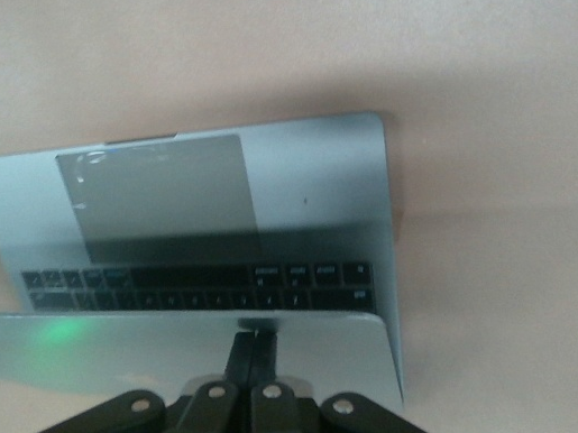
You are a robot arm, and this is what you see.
Input: Can you tell how far the keyboard @ (207,285) is from the camera? Use mm.
Output: 307 millimeters
Input: Kindly provide the distance between the spot at (441,366) and the keyboard @ (207,285). Use mm.
Output: 170 millimeters
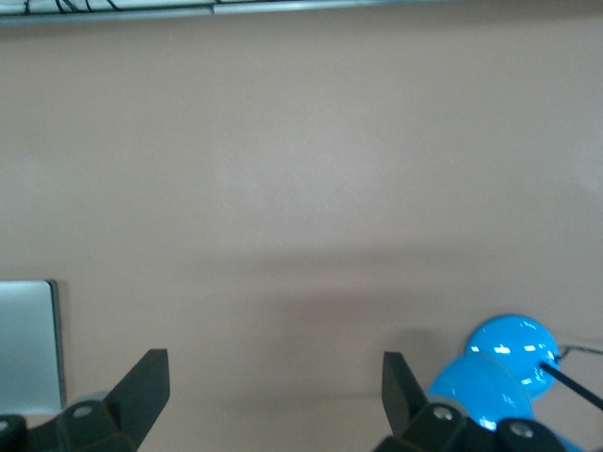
Input: Can you tell how far the laptop @ (26,345) is from the camera? Use mm.
Output: 565 millimeters
Input: Kindly provide the distance between the laptop @ (26,345) and the spot at (296,151). Use mm.
Output: 517 millimeters
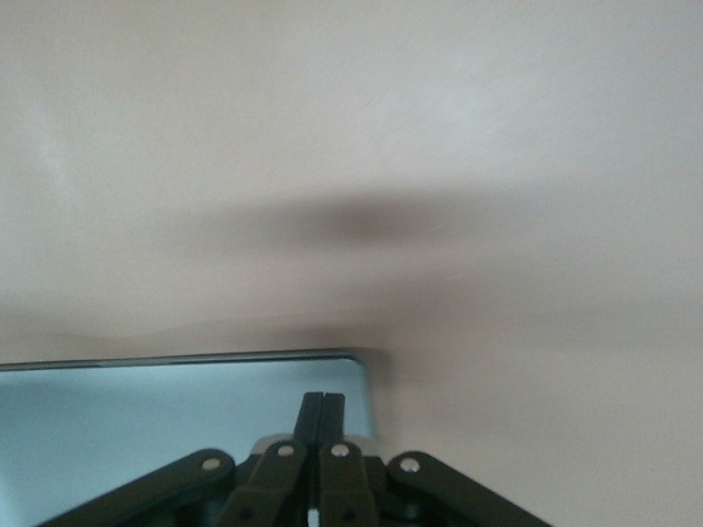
Input: Can you tell how far the lid @ (165,417) is from the camera? Use mm.
Output: 280 millimeters
Input: Kindly provide the distance between the lid @ (165,417) and the spot at (260,57). Use mm.
Output: 233 millimeters
